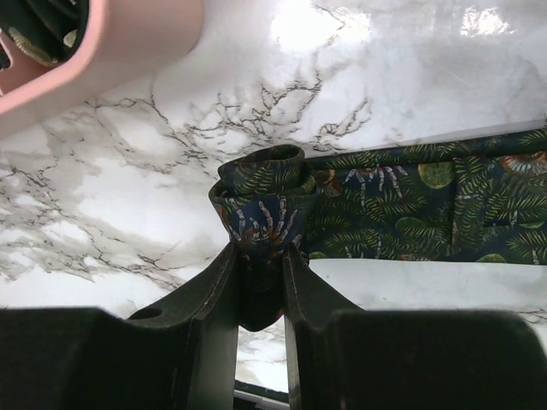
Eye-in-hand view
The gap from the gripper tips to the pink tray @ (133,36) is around 9.5 centimeters.
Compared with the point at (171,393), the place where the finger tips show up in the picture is higher.
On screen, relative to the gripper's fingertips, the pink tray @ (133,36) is higher.
